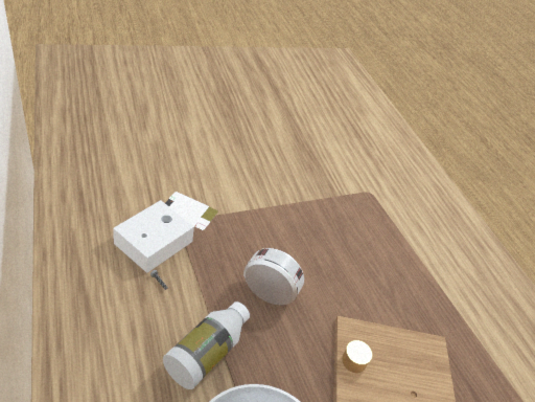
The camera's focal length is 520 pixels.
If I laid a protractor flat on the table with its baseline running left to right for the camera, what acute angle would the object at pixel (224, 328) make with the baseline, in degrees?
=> about 53°
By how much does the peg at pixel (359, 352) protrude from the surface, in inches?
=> about 1.0 inches
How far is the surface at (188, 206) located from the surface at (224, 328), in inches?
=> about 11.0 inches
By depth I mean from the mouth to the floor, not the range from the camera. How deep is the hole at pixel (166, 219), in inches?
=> about 0.6 inches
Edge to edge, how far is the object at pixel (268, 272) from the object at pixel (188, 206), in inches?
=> about 4.7 inches
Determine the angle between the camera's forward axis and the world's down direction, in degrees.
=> about 47°
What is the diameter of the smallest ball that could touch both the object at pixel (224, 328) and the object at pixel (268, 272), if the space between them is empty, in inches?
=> about 1.9 inches
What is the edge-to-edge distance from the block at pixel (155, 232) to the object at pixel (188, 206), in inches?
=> about 0.4 inches
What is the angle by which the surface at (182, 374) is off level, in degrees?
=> about 90°
